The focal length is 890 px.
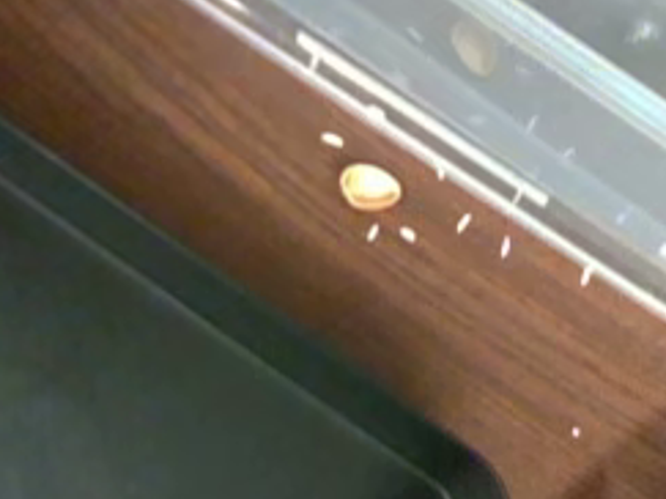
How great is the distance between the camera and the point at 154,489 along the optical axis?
0.284m

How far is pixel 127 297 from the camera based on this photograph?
0.301 meters

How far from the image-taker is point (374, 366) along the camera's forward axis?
0.298 m

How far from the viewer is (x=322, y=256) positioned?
1.013 feet

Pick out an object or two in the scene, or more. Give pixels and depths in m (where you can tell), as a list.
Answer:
- clear tub [596,1]
- small crumb [409,234]: 0.311 m

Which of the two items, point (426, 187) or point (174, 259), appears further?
point (426, 187)

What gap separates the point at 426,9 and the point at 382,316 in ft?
0.344

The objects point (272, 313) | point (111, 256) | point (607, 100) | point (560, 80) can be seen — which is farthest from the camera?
point (111, 256)

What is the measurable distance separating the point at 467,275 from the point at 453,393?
4.2cm

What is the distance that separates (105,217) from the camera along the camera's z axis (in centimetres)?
29.4

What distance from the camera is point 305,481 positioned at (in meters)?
0.286

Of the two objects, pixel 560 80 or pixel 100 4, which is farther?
pixel 100 4

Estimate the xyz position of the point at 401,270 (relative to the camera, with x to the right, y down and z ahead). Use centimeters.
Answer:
(2.4, 0.7, 30.8)

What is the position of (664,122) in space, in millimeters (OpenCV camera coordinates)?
(83, -32, 215)

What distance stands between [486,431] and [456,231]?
71 millimetres

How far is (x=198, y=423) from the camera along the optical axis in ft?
0.952

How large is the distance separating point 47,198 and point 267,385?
0.295ft

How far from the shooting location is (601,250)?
12.15 inches
